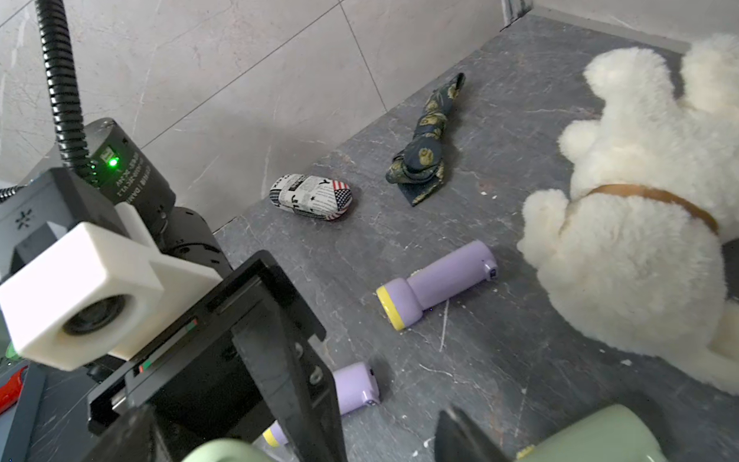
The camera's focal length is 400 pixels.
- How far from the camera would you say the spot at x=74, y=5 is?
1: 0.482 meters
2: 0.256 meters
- 1
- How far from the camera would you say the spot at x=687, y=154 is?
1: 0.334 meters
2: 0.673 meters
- 1
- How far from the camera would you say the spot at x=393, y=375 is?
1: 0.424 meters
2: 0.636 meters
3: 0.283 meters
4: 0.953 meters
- 1
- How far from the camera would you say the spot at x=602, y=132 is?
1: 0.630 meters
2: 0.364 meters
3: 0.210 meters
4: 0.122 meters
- 2
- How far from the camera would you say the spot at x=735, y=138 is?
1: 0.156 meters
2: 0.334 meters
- 2
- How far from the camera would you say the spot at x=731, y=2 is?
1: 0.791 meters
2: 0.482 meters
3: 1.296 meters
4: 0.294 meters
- 2
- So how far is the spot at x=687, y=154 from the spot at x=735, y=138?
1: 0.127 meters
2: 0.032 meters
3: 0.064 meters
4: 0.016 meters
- 2
